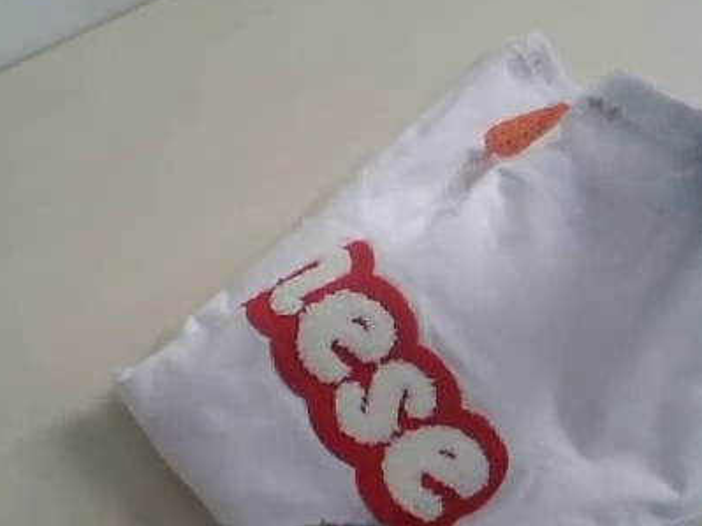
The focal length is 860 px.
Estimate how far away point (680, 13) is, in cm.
54.2
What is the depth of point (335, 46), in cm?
51.6
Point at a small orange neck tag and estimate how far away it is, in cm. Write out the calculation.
Pixel: (511, 136)
Opposite edges: (486, 147), (562, 117)
Apparent size = √((562 - 486)² + (147 - 117)²) = 82 px
True size ≈ 4.8 cm
Distance from the camera = focal length · true size / apparent size = 860 · 4.8 / 82 = 50.3 cm
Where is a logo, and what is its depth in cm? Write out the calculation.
Pixel: (428, 460)
Opposite edges: (297, 272), (462, 515)
Apparent size = √((462 - 297)² + (515 - 272)²) = 294 px
True size ≈ 13.9 cm
Distance from the camera = focal length · true size / apparent size = 860 · 13.9 / 294 = 40.7 cm
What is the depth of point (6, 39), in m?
0.487
